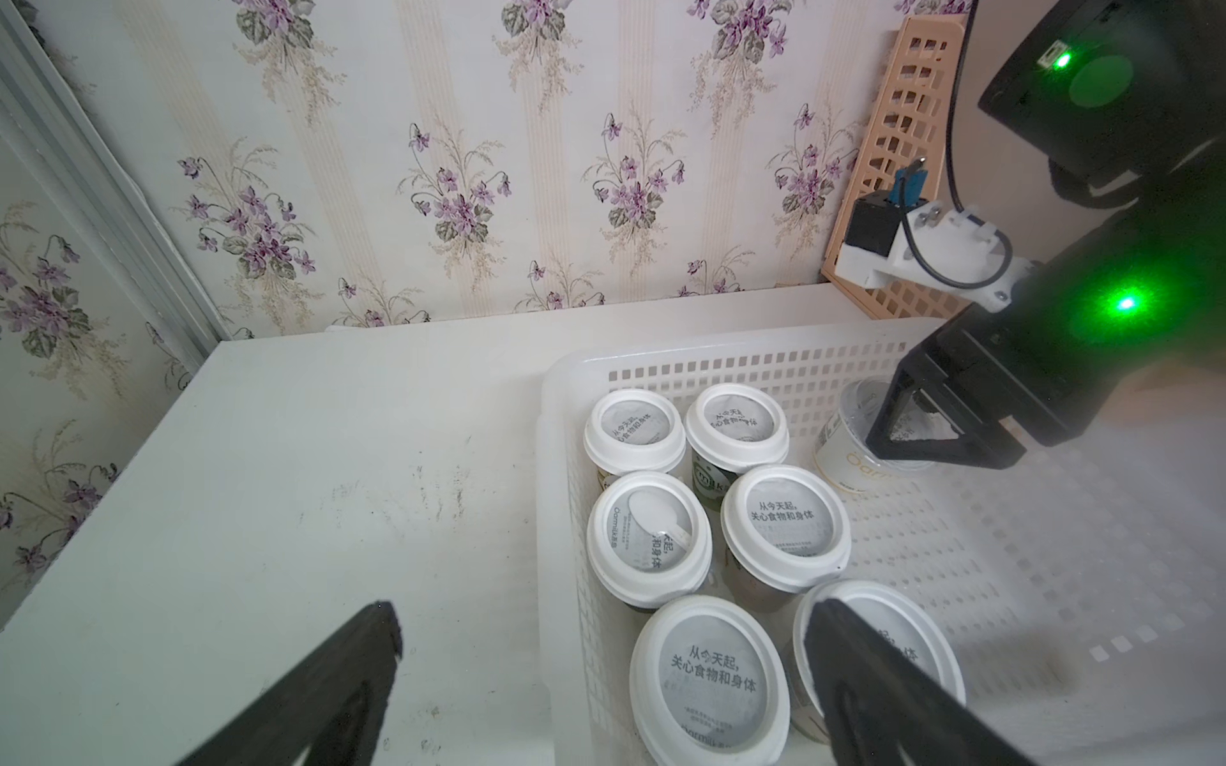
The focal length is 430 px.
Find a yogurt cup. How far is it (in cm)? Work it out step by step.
Location: (709, 684)
Endpoints: (629, 680), (785, 680)
Size in the image = 785 − 629 = 156 px
True size ≈ 6.9 cm
Depth = focal length × true size ÷ size in the image = 430 × 6.9 ÷ 156 = 19.0 cm
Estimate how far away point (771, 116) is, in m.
0.506
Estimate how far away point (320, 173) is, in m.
0.461
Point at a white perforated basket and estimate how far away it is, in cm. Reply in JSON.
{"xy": [1057, 560], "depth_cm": 27.9}
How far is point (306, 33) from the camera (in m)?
0.397
